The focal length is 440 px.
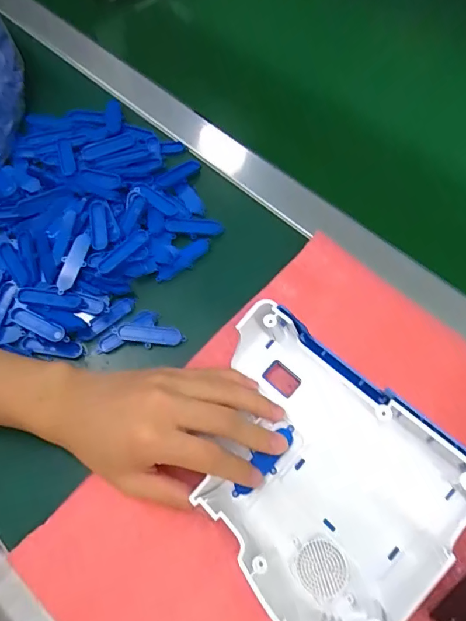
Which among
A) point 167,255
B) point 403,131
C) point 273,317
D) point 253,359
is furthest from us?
point 403,131

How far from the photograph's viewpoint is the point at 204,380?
0.991ft

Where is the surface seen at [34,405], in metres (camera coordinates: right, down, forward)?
(-0.137, 0.066, 0.302)

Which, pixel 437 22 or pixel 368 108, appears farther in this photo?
pixel 368 108

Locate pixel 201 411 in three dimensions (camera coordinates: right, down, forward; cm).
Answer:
(-2.0, 6.4, 27.9)

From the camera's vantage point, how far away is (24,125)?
18.21 inches

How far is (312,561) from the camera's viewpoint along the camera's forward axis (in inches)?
10.98

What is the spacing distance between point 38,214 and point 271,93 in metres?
0.767

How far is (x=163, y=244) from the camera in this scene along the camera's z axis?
38.8 cm

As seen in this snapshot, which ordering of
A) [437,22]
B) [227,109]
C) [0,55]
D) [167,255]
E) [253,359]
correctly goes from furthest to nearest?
[227,109]
[437,22]
[0,55]
[167,255]
[253,359]

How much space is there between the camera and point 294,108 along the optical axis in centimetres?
107.3

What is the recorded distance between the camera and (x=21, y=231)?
40.6 cm

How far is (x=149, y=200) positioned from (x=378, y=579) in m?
0.338

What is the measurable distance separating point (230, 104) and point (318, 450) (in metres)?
0.921

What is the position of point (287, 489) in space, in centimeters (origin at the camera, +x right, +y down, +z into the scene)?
(3.6, 12.1, 29.6)

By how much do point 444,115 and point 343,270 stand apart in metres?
0.717

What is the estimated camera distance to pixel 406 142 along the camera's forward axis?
94.8 centimetres

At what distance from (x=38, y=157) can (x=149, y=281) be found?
0.188 m

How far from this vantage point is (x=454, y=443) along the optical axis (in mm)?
248

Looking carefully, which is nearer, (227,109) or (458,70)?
(458,70)

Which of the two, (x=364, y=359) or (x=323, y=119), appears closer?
(x=364, y=359)

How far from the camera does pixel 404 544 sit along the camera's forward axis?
268 millimetres

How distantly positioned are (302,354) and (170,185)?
0.208 meters
